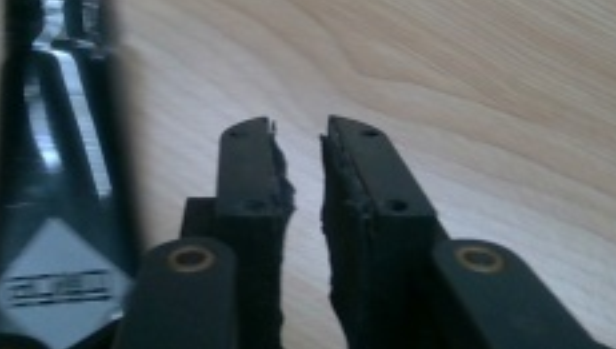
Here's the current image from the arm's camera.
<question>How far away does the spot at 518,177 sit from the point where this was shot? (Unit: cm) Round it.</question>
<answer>20 cm.</answer>
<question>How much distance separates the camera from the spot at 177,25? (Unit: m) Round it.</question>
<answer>0.20 m.</answer>
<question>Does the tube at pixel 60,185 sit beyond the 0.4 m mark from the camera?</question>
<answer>No.</answer>
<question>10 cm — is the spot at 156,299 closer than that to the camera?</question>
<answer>Yes.</answer>
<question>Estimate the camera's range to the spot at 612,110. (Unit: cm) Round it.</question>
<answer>21 cm.</answer>
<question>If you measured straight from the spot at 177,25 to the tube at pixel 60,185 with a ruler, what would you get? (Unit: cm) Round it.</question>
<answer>8 cm.</answer>
